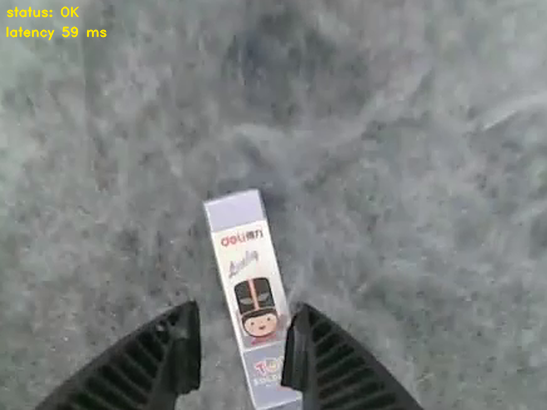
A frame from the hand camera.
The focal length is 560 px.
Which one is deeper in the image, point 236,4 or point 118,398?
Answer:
point 236,4
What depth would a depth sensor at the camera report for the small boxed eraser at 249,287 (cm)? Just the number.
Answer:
15.8
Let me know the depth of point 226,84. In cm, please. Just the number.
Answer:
16.5
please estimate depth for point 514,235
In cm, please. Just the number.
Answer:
16.8
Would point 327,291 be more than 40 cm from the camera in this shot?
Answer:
no
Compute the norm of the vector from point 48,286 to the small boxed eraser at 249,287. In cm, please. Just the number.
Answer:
6.1
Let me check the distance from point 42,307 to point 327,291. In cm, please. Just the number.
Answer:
8.5
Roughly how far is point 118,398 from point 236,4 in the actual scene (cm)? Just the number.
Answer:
11.4
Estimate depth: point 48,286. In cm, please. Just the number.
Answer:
16.5
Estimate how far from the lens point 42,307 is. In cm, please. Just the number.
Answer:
16.5
